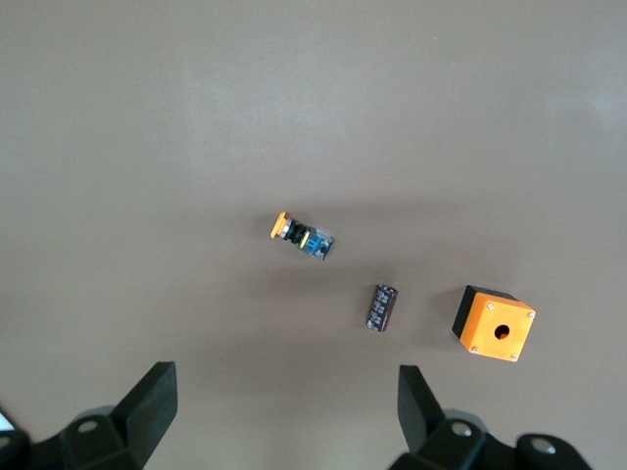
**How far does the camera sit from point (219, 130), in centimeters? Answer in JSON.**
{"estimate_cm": 49.8}

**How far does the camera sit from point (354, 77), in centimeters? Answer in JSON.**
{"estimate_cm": 48.9}

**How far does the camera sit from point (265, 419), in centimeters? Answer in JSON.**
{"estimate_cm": 59.6}

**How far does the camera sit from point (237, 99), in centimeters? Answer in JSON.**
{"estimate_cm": 49.0}

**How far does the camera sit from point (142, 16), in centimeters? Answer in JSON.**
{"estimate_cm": 46.6}

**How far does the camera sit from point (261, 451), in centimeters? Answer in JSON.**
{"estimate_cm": 60.9}

